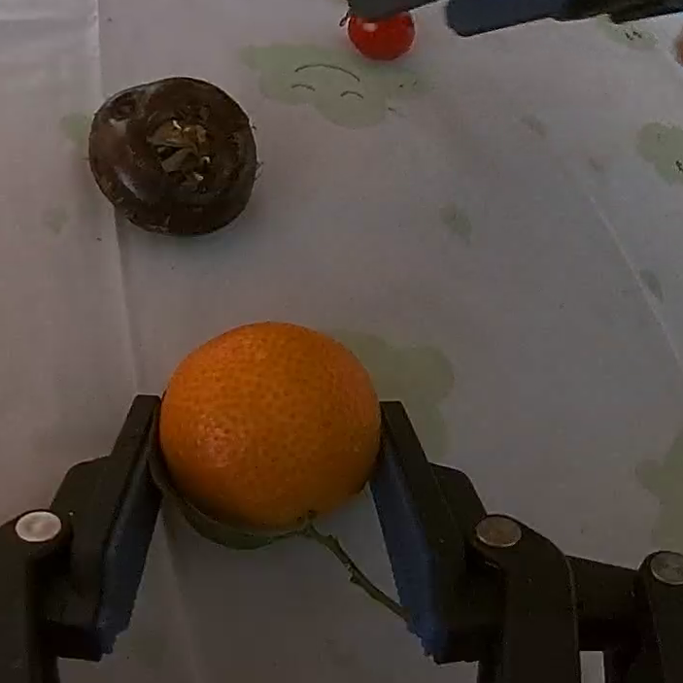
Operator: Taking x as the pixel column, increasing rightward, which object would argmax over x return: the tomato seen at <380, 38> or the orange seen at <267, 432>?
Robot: the tomato
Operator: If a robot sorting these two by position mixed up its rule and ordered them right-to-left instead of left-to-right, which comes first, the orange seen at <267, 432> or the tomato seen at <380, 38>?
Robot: the tomato
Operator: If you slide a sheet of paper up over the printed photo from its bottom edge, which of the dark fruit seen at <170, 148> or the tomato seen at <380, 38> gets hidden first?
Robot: the dark fruit
